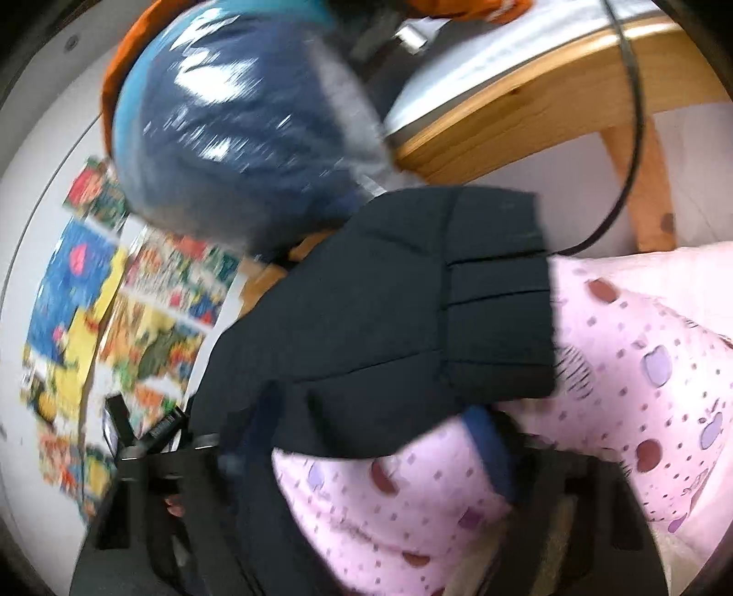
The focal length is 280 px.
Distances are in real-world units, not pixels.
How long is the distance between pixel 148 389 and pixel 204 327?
0.290 metres

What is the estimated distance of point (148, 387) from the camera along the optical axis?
26.73 inches

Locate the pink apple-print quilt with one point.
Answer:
[642, 367]

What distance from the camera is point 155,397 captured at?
2.252 feet

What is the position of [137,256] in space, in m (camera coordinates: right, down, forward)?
(-0.758, -0.175, 0.691)

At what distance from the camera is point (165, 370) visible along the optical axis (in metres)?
0.717

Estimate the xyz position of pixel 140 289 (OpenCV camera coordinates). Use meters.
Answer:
(-0.732, -0.066, 0.694)

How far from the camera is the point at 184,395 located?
740 mm

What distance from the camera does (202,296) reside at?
80.3cm

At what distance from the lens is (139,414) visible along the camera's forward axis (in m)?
0.647

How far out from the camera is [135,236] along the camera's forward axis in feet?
2.255

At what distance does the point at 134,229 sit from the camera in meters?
0.684
